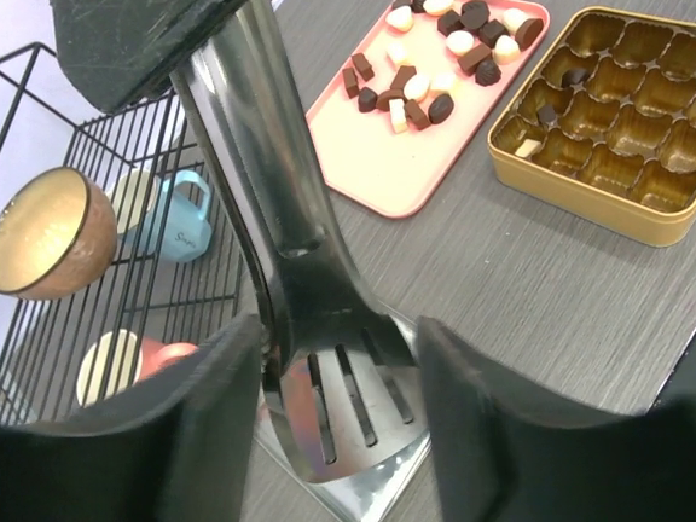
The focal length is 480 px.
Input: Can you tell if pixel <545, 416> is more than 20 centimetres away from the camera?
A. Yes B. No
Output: B.
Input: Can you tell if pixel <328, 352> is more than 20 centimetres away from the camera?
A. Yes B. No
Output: B.
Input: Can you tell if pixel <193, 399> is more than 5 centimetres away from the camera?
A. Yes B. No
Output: A.
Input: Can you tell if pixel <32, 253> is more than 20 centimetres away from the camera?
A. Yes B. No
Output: A.
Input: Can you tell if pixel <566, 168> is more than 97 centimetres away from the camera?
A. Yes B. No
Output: B.
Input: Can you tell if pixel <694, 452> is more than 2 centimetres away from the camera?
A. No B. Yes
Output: B.
